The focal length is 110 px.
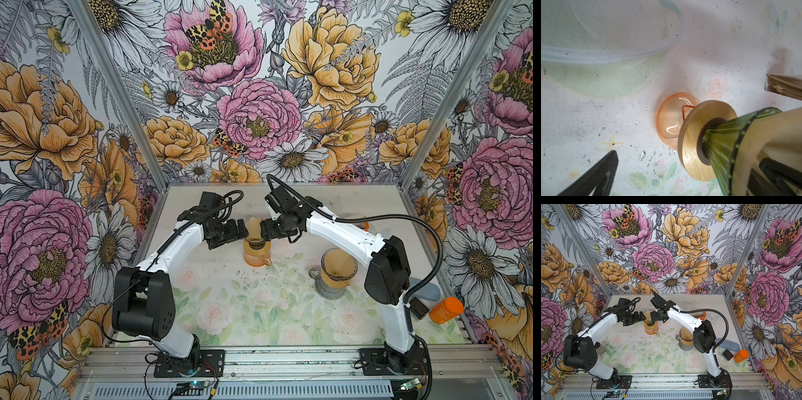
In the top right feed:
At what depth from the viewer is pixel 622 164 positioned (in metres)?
0.202

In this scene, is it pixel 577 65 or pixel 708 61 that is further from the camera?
pixel 708 61

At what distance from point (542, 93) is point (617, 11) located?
152 millimetres

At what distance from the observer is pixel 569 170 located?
171mm

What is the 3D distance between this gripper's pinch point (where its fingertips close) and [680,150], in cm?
3.6

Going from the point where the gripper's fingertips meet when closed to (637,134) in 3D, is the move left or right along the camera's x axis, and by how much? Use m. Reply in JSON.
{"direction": "left", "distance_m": 0.062}

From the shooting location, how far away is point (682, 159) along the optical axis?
12.8 cm

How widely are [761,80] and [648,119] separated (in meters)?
0.363

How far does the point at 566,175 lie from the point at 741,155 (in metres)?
0.239

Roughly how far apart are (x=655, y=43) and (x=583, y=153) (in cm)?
20.8

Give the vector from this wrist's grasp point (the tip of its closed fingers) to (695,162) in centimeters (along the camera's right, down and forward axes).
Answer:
(3.0, 2.5, 4.0)

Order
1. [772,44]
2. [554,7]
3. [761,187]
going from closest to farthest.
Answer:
[761,187], [554,7], [772,44]

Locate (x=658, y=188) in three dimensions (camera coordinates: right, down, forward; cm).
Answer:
(-2.8, 17.9, 24.0)

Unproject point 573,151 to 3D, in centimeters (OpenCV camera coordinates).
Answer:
(-14.9, 7.6, 17.0)

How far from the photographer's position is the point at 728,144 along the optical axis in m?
0.086

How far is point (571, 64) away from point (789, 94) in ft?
1.701

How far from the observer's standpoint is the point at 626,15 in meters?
0.174

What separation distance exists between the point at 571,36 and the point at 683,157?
0.212 metres

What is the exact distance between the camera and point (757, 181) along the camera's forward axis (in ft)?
0.211

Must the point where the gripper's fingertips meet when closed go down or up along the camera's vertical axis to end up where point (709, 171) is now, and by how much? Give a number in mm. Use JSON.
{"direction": "down", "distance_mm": 42}

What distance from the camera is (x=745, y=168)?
7.3 cm

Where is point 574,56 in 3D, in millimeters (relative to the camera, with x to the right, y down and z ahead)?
(-138, -56, 156)

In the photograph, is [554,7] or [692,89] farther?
[692,89]

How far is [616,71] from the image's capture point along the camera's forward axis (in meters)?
0.179

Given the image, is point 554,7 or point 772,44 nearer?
point 554,7

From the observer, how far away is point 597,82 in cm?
17.1

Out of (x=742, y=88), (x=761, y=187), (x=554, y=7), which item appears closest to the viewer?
(x=761, y=187)
